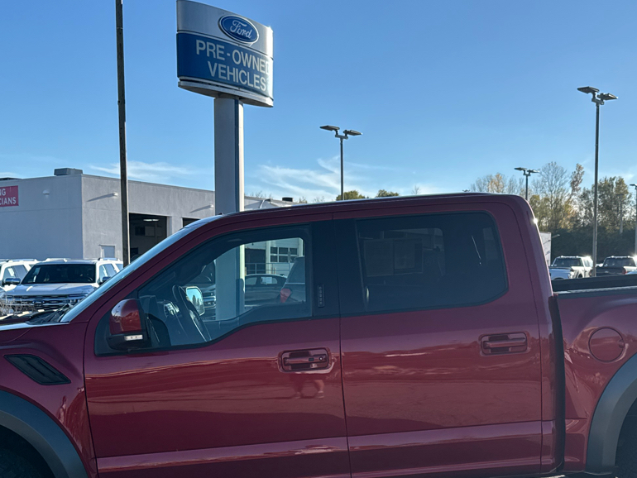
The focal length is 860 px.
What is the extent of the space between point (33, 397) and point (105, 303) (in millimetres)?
557

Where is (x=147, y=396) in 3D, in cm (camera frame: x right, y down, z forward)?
(-82, 76, 411)

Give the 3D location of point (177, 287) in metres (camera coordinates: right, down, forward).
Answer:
(-0.70, 0.25, 4.37)

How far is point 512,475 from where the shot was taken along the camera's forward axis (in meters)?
4.27

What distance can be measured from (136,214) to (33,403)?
4568 centimetres

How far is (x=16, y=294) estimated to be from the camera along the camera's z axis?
64.6 ft

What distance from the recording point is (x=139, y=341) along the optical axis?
4129 mm

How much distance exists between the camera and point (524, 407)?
425 centimetres

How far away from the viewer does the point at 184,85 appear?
50.8ft

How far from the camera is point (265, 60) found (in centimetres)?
1672

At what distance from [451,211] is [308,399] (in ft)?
4.14

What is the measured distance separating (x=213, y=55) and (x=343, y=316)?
39.6ft

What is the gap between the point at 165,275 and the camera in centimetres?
435

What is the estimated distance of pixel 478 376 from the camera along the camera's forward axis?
166 inches

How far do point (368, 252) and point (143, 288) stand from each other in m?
1.14

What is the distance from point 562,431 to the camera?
4293 millimetres

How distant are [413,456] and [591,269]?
144 ft

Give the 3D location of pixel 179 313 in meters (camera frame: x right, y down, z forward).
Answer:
(-0.69, 0.37, 4.32)
